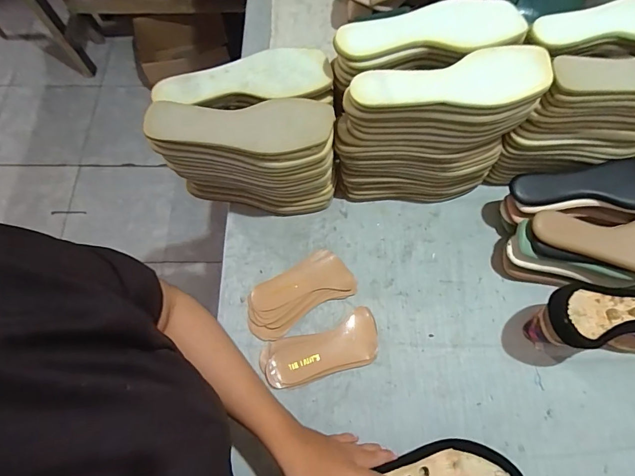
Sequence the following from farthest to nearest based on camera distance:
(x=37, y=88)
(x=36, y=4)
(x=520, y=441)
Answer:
(x=37, y=88)
(x=36, y=4)
(x=520, y=441)

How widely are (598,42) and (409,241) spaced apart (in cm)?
37.6

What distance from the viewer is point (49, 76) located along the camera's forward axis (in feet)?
5.648

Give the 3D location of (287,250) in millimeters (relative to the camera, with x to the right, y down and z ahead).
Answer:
(-48, 21, 645)

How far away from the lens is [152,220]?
1548mm

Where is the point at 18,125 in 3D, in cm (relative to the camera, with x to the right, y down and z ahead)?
(-118.9, -45.0, 158.0)

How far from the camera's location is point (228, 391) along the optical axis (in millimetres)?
416

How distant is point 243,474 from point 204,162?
0.419m

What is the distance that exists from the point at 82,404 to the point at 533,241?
1.837 feet

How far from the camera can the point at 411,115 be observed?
48.5 centimetres

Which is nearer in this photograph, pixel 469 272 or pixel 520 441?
pixel 520 441

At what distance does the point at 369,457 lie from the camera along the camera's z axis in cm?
45.6

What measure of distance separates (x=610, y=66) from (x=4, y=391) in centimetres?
66.8

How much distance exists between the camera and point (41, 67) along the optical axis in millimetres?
1721

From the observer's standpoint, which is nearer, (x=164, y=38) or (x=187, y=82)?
(x=187, y=82)

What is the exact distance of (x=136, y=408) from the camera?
24.1 centimetres

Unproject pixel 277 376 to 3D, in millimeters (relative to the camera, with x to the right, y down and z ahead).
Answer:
(-57, 199, 559)

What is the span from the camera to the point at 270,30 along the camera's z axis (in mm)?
848

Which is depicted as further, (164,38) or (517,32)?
(164,38)

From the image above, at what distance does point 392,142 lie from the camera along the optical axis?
0.535 meters

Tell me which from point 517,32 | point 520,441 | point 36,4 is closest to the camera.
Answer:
point 517,32

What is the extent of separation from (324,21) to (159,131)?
538mm

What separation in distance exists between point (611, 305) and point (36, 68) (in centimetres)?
218.3
